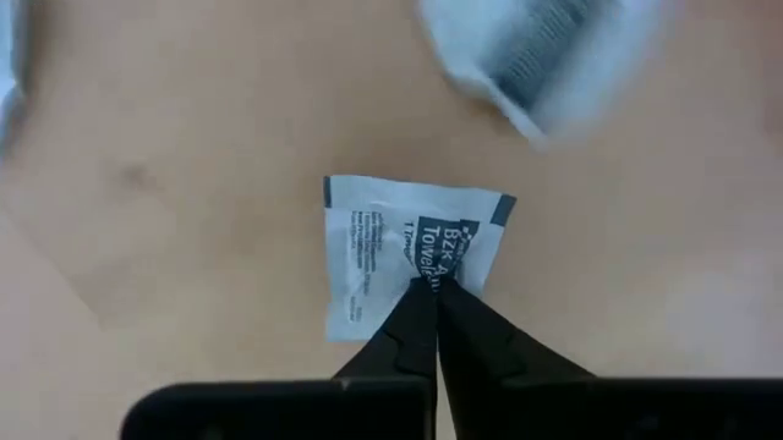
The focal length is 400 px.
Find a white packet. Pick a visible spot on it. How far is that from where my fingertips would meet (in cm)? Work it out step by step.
Where the fingertips would meet: at (431, 293), depth ≈ 11.0 cm
White packet: at (409, 230), depth ≈ 10.7 cm
Ahead = object depth − fingertip depth = 10.7 − 11.0 = -0.3 cm
Right of the fingertips ≈ -0.6 cm
Down from the fingertips ≈ -1.7 cm
Distance = √(ahead² + right² + down²) = √((-0.3)² + (-0.6)² + (-1.7)²) = 1.8 cm
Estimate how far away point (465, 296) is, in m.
0.092
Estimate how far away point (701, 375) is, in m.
0.134
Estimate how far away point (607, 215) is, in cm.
11.6
